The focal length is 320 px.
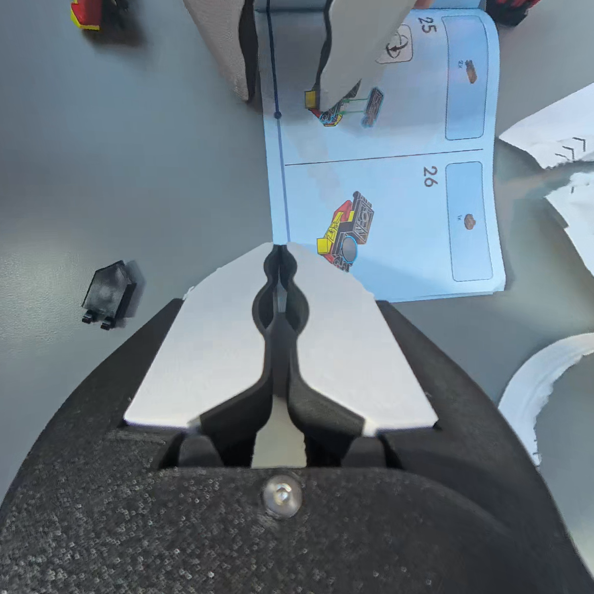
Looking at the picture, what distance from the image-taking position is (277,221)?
0.143 meters

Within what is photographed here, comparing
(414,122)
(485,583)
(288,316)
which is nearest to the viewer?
(485,583)

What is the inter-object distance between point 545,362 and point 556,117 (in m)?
0.116

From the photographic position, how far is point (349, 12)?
9.2cm

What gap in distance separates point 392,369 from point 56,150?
156 millimetres

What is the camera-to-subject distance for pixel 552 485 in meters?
0.172

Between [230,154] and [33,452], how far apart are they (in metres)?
0.122

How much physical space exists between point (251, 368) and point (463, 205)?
0.132 m

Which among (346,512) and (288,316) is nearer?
(346,512)

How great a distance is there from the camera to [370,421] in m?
0.067

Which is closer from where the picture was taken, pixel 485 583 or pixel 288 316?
pixel 485 583

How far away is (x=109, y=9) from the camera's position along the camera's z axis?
0.116 metres

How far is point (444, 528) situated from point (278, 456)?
0.377 ft

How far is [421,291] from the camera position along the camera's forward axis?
0.154 m

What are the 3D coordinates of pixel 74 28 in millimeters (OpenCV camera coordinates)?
(-94, -114, 124)

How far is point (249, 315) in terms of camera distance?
0.292 ft

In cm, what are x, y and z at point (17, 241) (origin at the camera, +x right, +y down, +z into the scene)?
(-11.9, -2.4, 13.0)

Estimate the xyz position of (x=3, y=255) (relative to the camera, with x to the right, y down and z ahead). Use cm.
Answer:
(-12.5, -1.8, 13.0)

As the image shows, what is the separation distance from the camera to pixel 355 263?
0.490 feet

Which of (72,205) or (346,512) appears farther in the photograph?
(72,205)

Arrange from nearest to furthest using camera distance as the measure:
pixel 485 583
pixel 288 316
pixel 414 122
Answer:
pixel 485 583
pixel 288 316
pixel 414 122

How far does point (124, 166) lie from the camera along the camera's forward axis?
13.2cm

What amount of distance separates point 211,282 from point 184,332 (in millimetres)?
23
